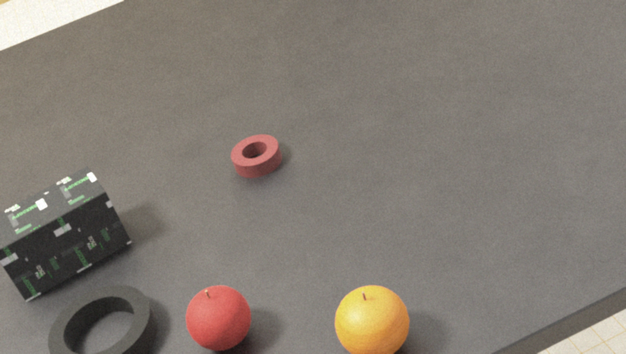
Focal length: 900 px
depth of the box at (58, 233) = 39.1 in
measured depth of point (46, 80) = 55.2 in
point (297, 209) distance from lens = 40.3 in
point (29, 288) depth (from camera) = 39.7 in
